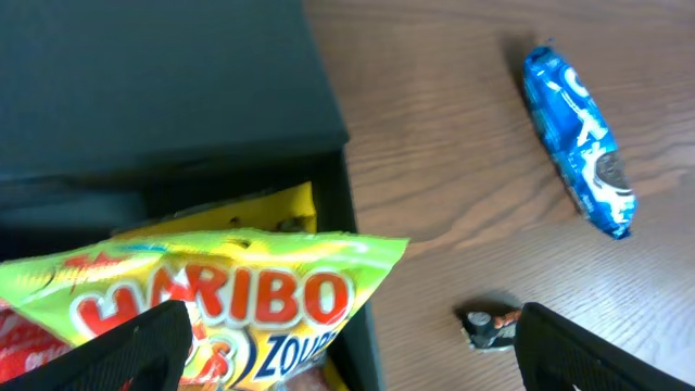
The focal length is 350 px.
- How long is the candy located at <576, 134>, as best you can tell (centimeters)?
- around 18.2cm
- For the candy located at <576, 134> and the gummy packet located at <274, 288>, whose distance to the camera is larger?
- The candy is farther.
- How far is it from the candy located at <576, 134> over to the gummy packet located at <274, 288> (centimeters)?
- It's about 29.1cm.
